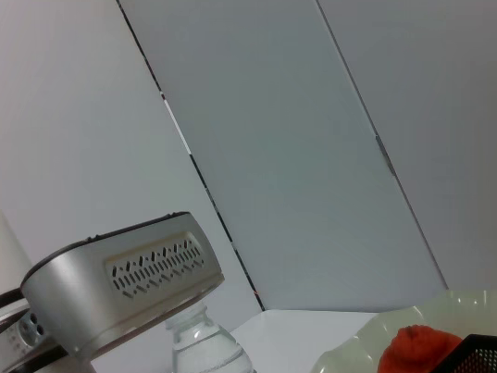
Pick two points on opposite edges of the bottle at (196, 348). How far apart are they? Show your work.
True size: about 4.9 cm
Endpoints: (173, 352), (237, 342)
Apparent size = sqrt((237 - 173)^2 + (352 - 342)^2) = 65 px
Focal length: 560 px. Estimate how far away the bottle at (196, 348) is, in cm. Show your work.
Depth = focal length * true size / apparent size = 560 * 4.9 / 65 = 42.2 cm
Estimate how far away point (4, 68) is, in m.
0.821
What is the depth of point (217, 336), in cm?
42.4
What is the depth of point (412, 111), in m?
0.561
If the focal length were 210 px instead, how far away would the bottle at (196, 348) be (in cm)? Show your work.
Depth = focal length * true size / apparent size = 210 * 4.9 / 65 = 15.8 cm
